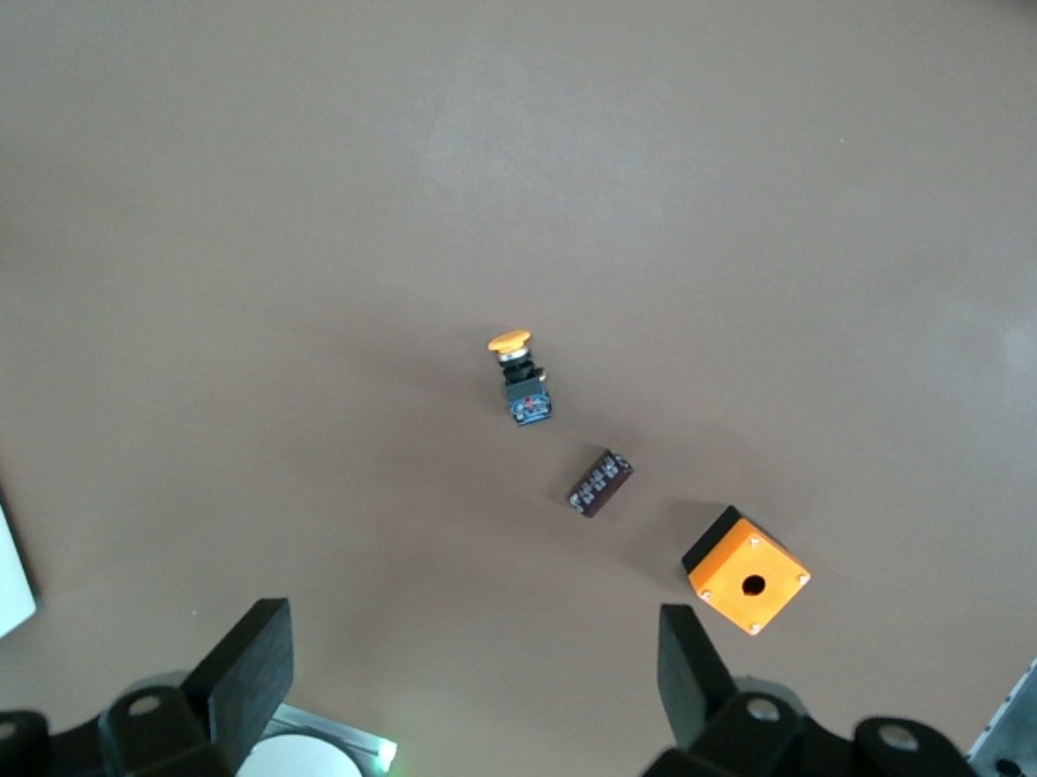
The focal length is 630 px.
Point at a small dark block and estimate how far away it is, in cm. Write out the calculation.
Pixel: (610, 470)
Edge pixels: (577, 509), (622, 458)
Size in pixels = √((622 − 577)² + (509 − 458)²) = 68 px
Actual size ≈ 6.3 cm
Distance = focal length × actual size / size in pixels = 630 × 6.3 / 68 = 58.4 cm
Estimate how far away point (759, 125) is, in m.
0.53
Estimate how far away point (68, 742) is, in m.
0.10
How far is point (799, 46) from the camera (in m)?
0.52
